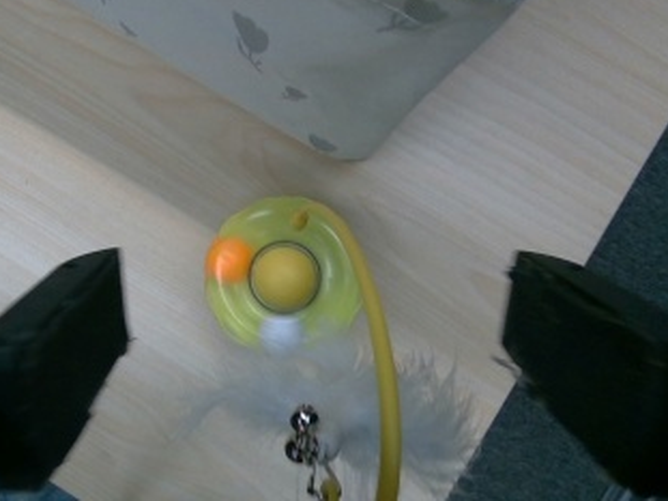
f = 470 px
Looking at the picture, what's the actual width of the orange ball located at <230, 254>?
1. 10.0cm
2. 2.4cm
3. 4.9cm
2

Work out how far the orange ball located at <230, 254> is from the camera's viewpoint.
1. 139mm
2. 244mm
2

